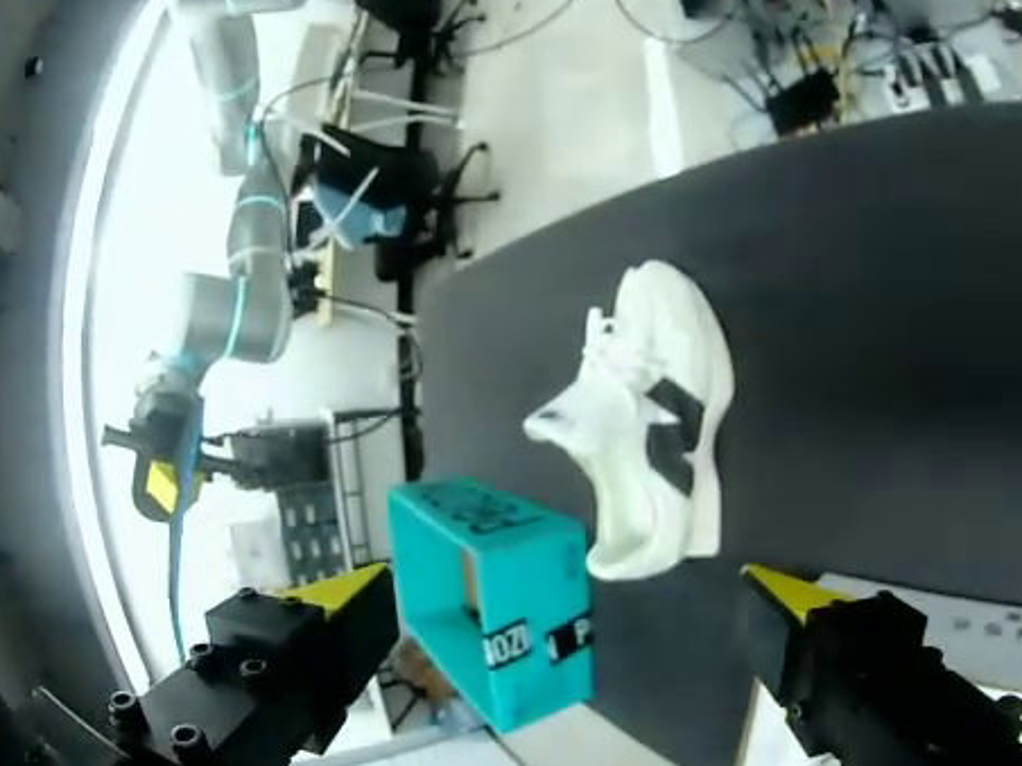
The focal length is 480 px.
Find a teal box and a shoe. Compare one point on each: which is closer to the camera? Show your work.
Teal box: at (489, 568), depth ≈ 51.0 cm
Shoe: at (645, 403), depth ≈ 40.0 cm
Compare the depths: 40.0 < 51.0
Answer: shoe
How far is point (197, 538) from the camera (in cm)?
236.5
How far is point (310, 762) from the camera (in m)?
2.160
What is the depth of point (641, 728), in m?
0.527
